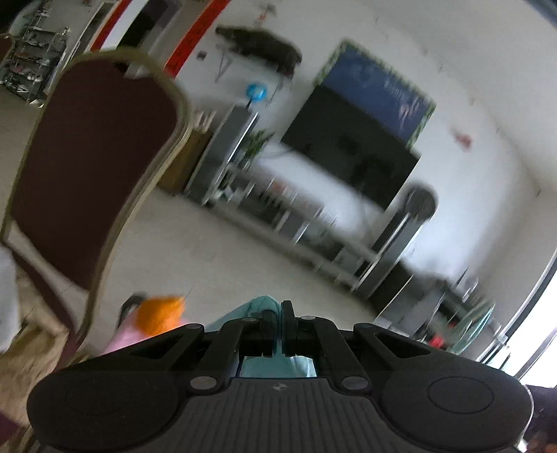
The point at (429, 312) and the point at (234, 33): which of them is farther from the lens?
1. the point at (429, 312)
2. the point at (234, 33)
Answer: 1
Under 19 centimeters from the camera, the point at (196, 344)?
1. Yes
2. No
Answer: 1
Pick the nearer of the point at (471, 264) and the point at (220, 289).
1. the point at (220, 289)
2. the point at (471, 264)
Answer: 1
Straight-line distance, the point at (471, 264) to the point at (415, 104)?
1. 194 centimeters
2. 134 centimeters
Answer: 1
